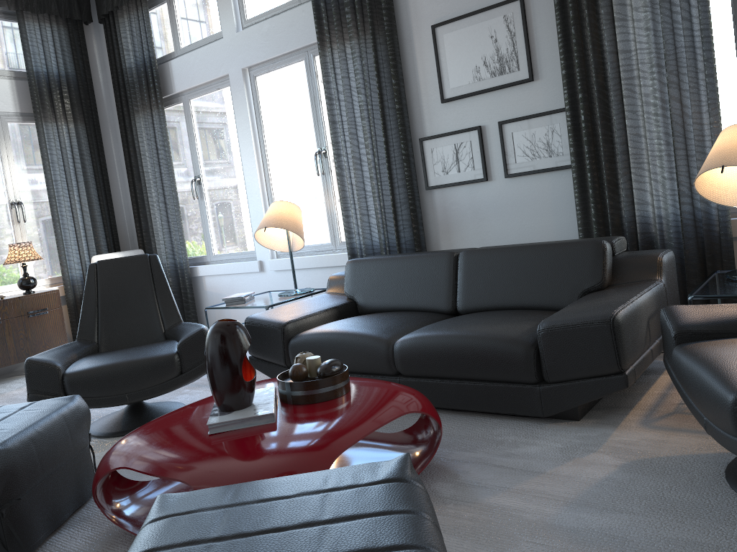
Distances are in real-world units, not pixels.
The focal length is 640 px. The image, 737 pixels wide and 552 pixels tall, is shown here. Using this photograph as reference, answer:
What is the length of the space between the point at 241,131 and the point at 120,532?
3485 millimetres

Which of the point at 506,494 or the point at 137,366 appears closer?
the point at 506,494

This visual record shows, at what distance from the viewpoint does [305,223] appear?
4.77 m

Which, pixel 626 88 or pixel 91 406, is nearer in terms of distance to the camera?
pixel 91 406

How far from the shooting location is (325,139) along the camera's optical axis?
4.51m

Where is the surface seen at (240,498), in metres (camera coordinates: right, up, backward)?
(-0.25, -0.49, -1.25)

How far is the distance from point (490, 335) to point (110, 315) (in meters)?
2.10

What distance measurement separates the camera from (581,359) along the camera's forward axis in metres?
2.21

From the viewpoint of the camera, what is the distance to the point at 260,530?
1.10 metres

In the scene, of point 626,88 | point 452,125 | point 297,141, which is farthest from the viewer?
point 297,141

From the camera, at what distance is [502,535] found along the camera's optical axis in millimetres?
1655

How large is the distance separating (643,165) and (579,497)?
1931 mm

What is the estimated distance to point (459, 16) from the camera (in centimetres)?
371

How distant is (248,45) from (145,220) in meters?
1.92

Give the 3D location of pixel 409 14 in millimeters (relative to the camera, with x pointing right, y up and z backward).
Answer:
(250, 1457, -3926)

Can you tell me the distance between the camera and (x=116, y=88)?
223 inches

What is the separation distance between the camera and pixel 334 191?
14.9 ft

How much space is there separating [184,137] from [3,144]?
1419 millimetres

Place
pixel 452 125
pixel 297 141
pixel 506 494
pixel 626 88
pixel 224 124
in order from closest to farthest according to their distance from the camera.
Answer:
pixel 506 494, pixel 626 88, pixel 452 125, pixel 297 141, pixel 224 124

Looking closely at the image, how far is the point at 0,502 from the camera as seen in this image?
5.99 feet

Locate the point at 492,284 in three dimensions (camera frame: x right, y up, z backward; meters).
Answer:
(0.59, -0.16, -3.03)

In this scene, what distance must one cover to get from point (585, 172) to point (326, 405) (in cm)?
205

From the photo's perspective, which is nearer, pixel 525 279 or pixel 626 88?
pixel 525 279
